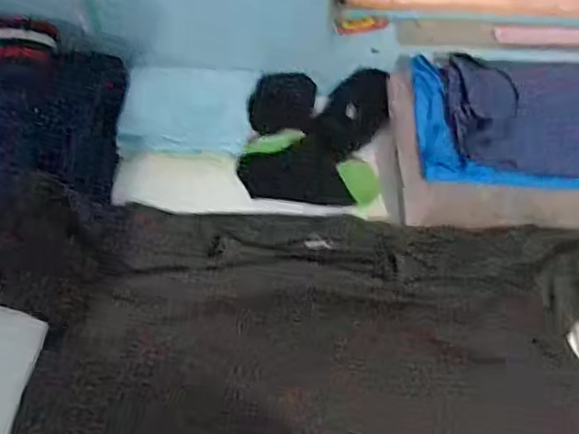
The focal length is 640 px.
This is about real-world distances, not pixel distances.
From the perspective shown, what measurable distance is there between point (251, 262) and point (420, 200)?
0.190 m

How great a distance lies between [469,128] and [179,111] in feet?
1.156

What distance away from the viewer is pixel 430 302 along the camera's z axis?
650mm

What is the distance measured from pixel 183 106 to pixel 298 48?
0.164 metres

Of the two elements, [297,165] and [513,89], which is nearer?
[513,89]

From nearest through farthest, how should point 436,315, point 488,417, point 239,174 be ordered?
point 488,417
point 436,315
point 239,174

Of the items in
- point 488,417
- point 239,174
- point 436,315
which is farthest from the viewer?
point 239,174

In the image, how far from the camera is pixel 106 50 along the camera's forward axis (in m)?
0.783

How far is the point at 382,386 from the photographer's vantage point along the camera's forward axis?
625 millimetres

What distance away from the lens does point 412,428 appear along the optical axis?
1.972 feet

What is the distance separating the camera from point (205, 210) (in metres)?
0.720

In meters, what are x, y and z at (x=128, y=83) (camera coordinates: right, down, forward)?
(-0.195, -0.163, 0.788)

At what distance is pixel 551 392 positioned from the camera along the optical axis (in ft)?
1.889

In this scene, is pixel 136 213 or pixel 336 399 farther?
pixel 136 213

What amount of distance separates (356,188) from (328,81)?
176 mm

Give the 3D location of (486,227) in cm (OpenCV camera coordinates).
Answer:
(20.7, 1.0, 65.9)

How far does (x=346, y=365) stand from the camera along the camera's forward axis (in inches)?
25.21

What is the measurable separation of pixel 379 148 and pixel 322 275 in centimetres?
18.4

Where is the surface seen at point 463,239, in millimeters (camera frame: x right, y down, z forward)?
(183, 24, 660)

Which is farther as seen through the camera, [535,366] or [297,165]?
[297,165]

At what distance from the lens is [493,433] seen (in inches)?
22.77

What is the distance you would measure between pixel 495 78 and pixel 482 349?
0.995 ft

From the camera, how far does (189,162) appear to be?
0.764 meters
